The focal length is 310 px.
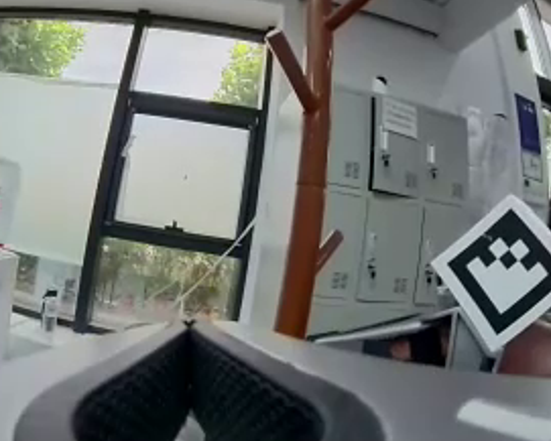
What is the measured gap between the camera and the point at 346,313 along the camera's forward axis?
1297 mm

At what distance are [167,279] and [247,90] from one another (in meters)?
1.38

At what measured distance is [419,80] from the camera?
205.4 cm

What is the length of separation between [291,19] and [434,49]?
115.9 centimetres

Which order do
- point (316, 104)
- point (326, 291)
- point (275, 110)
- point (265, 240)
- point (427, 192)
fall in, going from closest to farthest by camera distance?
1. point (316, 104)
2. point (326, 291)
3. point (427, 192)
4. point (265, 240)
5. point (275, 110)

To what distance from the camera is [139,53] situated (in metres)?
1.75

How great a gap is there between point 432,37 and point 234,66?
5.124 ft

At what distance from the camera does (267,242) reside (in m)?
1.56

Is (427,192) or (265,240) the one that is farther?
(265,240)

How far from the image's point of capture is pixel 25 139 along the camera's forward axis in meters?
1.54

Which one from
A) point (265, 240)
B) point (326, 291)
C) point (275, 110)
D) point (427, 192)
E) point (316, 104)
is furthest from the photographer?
point (275, 110)

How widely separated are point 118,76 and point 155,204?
0.94m

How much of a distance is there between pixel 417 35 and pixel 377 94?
1.25 metres

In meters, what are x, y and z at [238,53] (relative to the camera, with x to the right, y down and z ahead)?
(-0.219, -1.188, 1.991)

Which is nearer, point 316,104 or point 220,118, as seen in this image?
point 316,104

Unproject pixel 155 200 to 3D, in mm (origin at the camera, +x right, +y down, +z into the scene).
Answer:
(-733, -116, 1792)

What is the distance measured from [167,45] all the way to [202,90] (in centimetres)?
44.0

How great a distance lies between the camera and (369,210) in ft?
4.36

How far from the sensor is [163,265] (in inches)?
72.41

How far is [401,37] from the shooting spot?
6.662 feet

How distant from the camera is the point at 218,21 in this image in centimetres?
191.7

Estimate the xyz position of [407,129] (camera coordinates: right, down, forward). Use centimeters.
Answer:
(62.3, -40.2, 139.0)

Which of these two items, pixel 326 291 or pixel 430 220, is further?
pixel 430 220
